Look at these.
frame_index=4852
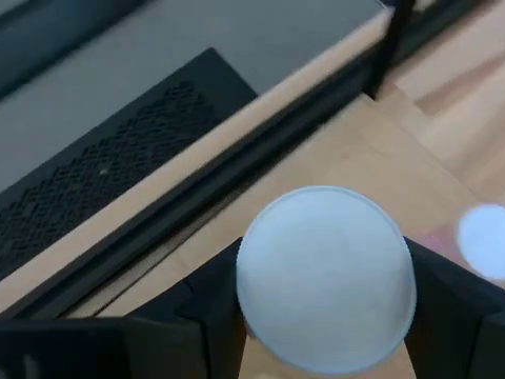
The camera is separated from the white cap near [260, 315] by 77 millimetres.
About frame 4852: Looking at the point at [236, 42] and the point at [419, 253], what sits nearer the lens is the point at [419, 253].
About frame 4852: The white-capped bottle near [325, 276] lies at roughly 78 millimetres from the camera.
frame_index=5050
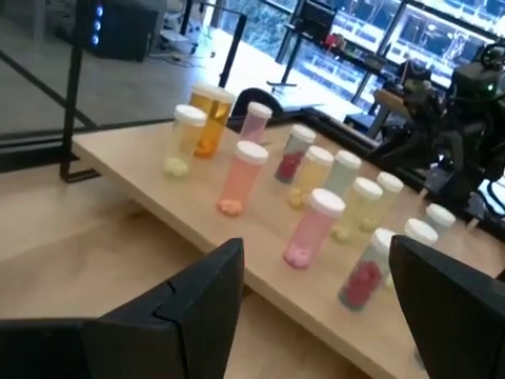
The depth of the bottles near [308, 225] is 249 millimetres.
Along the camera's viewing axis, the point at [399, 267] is 94 millimetres out.
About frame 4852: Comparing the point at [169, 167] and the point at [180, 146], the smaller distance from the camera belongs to the point at [169, 167].
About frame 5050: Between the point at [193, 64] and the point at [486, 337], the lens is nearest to the point at [486, 337].
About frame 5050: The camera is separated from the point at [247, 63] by 4080 millimetres.
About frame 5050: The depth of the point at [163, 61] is 3612 millimetres.
